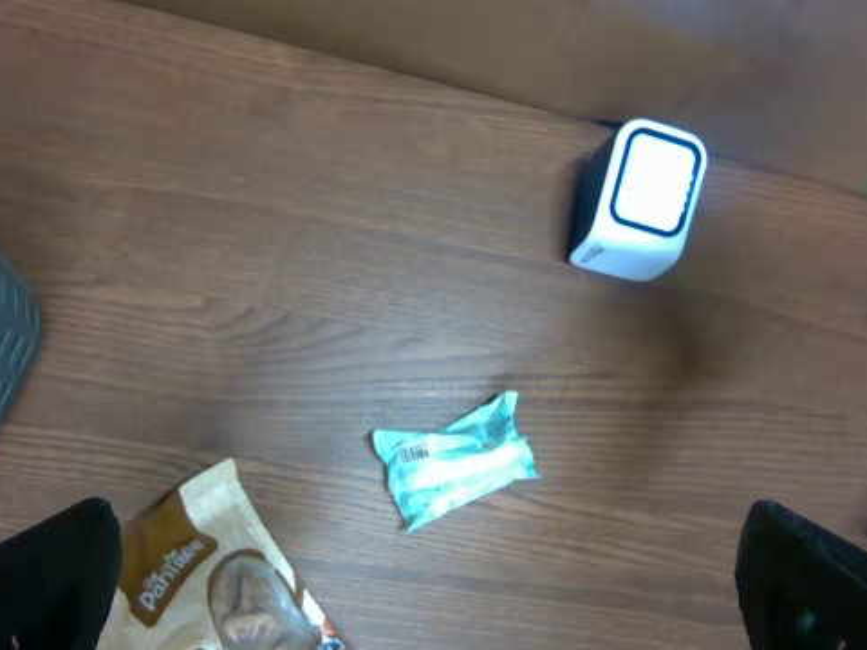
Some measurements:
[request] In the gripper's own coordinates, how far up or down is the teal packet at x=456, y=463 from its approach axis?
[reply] Down by 24.5cm
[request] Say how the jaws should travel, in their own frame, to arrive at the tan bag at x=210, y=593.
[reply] Left by 14.7cm, down by 27.1cm, forward by 21.1cm
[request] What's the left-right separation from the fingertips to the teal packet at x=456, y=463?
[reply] Right by 2.8cm
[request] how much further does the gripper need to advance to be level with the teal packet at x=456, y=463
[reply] 32.0cm
